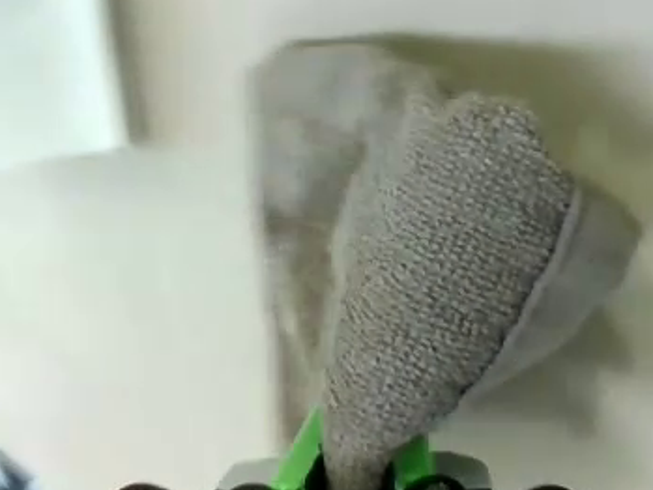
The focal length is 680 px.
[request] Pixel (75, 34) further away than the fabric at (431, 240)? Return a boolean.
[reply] true
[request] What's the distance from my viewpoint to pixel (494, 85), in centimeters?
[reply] About 18.0 cm from the camera.
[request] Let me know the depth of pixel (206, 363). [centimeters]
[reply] Roughly 31.3 cm from the viewpoint.
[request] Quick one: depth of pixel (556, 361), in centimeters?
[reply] I'd estimate 19.8 cm.
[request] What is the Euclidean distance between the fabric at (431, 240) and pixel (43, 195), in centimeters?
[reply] Straight line: 29.1 cm.
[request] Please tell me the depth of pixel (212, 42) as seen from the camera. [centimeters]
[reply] The camera is 23.8 cm from pixel (212, 42).
